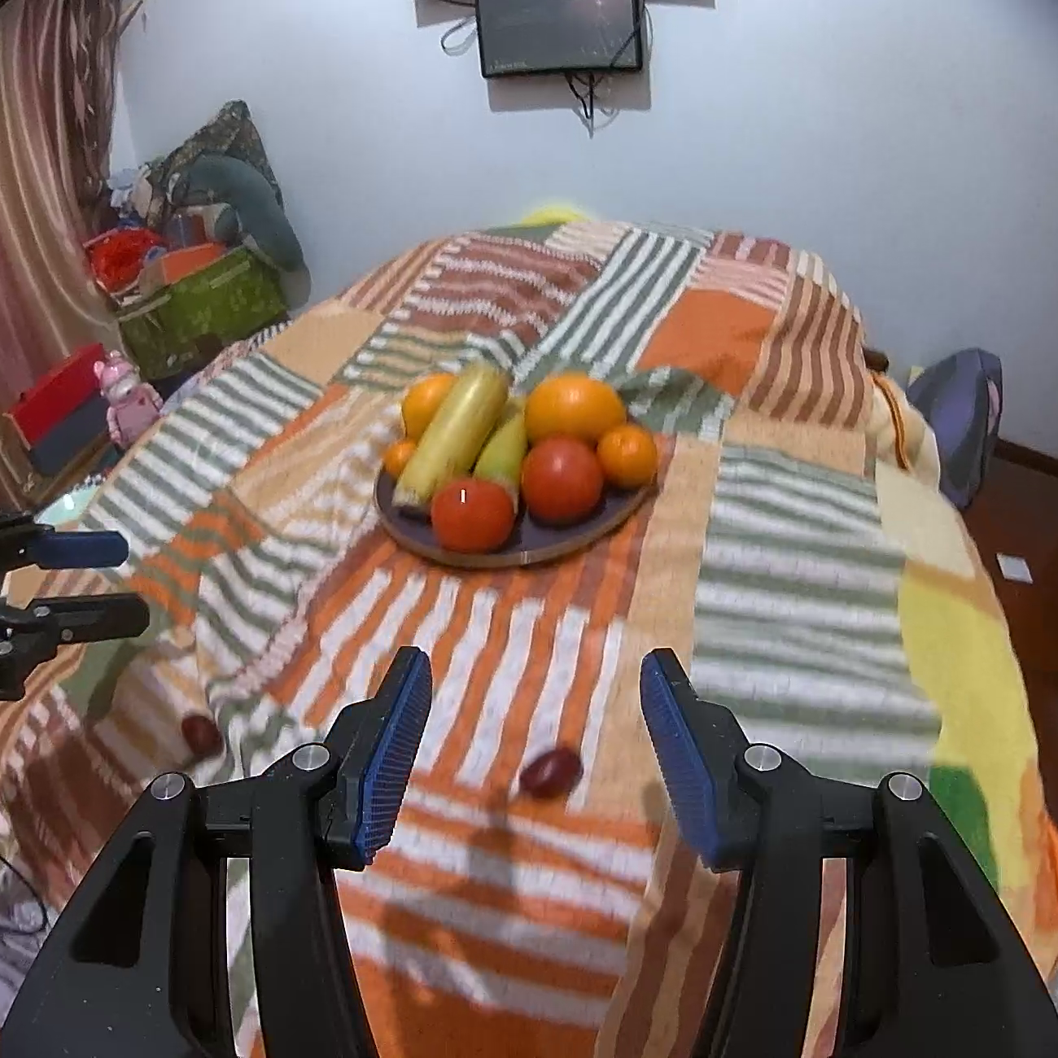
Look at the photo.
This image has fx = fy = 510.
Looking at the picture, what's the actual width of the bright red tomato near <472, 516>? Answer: 4.8 cm
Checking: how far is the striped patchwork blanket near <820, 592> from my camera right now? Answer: 25.0 cm
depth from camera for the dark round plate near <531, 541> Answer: 29.4 cm
